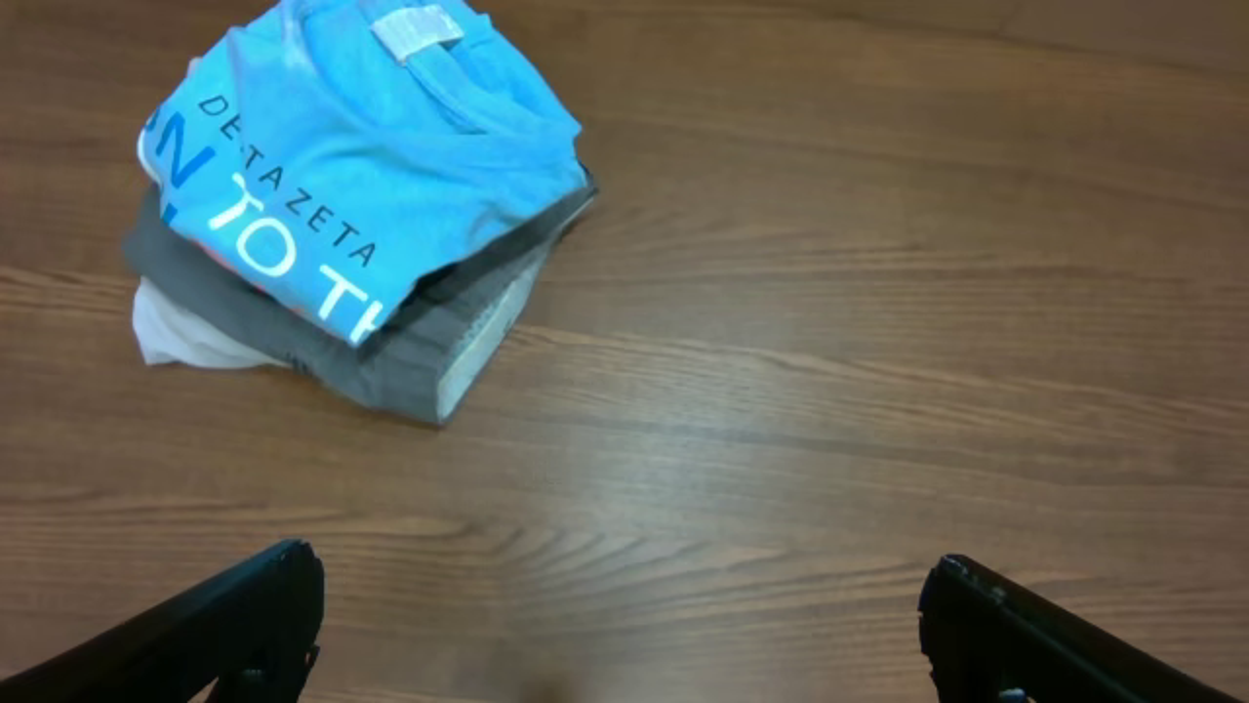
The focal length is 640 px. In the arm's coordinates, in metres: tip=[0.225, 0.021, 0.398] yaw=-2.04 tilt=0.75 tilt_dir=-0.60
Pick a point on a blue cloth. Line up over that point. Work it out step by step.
Blue cloth: pixel (348, 163)
Going straight down, the gripper lands at: (558, 544)
Gap right in the image ~ -0.131 m
Gap up in the image ~ 0.208 m
Image right, in the arm's axes = (cos(yaw), sin(yaw)) = (cos(-2.04), sin(-2.04)) = (-0.452, -0.892)
Image up, in the arm's axes = (-sin(yaw), cos(yaw)) = (0.892, -0.452)
Move = gap right * image right + gap up * image up = -0.131 * (-0.452, -0.892) + 0.208 * (0.892, -0.452) = (0.245, 0.023) m
Goal = tip + move = (0.225, 0.021) + (0.245, 0.023) = (0.470, 0.044) m
Distance to move = sqrt(0.245**2 + 0.023**2) = 0.246 m
Lined up to begin with (within 0.02 m)? 0.246 >= 0.02, so no
